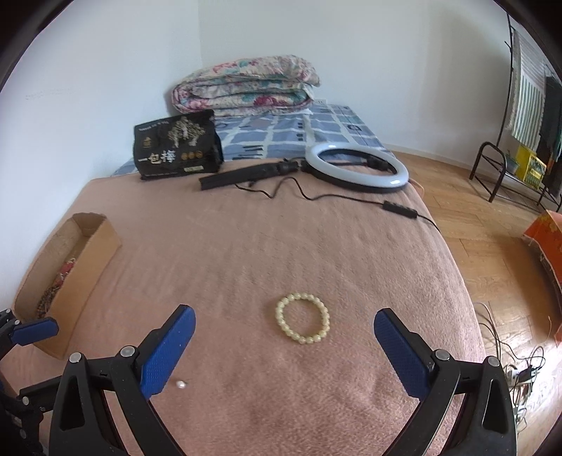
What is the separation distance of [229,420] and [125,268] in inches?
10.60

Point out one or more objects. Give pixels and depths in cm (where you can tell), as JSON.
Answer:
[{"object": "orange box", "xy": [546, 235]}, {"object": "black printed bag", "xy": [177, 146], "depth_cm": 43.2}, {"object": "pearl", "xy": [181, 384], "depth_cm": 16.6}, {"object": "cream bead bracelet", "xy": [302, 323]}, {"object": "ring light", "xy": [357, 167]}, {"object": "folded floral quilt", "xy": [246, 84], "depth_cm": 82.9}]

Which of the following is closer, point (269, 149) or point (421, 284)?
point (421, 284)

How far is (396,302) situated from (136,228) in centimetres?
44.7

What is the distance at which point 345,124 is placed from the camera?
838mm

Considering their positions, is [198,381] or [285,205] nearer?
[198,381]

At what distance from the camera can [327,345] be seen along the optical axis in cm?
20.3

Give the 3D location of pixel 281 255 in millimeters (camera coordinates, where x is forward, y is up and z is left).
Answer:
(292, -16, 2)

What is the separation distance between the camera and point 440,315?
0.690ft

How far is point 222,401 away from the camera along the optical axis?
16.3 cm

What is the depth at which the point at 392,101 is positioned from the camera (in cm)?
114.4

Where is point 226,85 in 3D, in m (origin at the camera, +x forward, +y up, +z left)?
(0.830, 0.782, 0.278)

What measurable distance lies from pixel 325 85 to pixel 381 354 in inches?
60.67

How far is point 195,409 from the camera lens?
15.3 cm

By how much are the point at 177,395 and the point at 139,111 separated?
106.5cm

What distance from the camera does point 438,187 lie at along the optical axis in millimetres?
1073

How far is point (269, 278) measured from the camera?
26.5 centimetres
